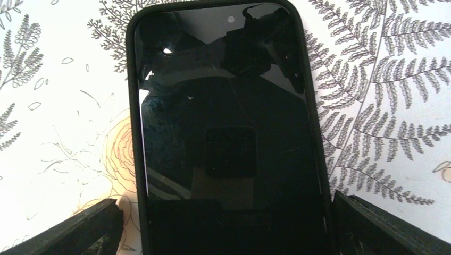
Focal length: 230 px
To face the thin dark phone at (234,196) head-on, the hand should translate 0.0 inches right and 0.2 inches up.
